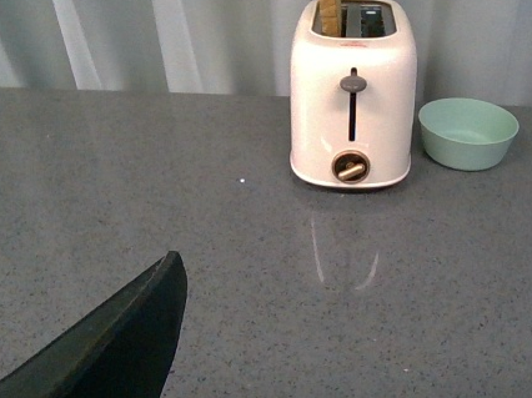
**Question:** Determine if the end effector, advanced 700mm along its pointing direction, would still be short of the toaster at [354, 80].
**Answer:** no

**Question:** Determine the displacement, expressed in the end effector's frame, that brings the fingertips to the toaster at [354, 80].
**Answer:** right 9mm, then down 88mm, then forward 354mm

